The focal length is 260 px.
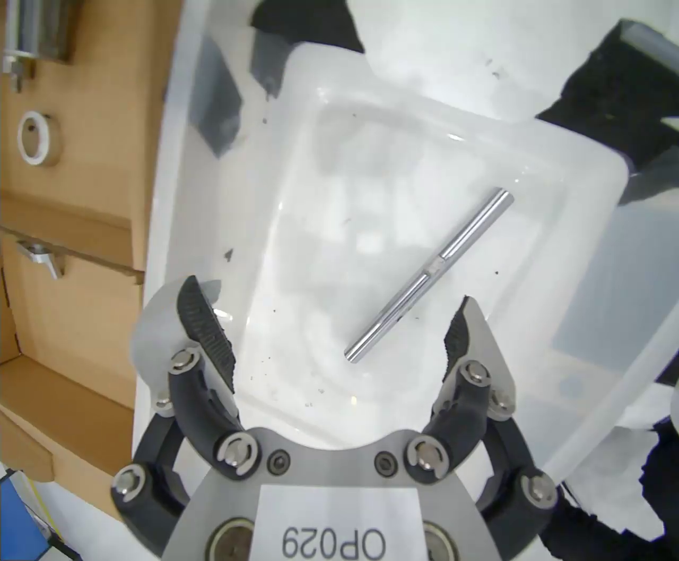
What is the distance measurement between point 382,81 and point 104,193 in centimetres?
24.8

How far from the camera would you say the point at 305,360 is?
0.696 ft

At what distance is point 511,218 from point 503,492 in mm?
152

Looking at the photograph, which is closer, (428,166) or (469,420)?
(469,420)

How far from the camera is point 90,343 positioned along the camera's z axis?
0.271 metres

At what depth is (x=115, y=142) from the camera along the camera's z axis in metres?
0.202

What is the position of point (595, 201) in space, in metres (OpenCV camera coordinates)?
(0.163, -0.052, 0.144)

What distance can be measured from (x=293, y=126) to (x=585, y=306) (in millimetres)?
230

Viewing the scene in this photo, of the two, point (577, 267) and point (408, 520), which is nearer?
point (408, 520)

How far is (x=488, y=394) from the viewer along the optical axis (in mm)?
77

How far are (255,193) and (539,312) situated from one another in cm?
20.7

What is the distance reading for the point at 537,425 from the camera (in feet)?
0.621

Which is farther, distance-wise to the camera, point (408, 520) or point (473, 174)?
point (473, 174)

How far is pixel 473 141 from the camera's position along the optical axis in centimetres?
14.9

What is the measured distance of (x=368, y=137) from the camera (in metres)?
0.160

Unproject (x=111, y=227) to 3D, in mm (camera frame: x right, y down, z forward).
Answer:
(-196, -53, 218)

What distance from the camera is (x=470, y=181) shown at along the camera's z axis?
155 millimetres
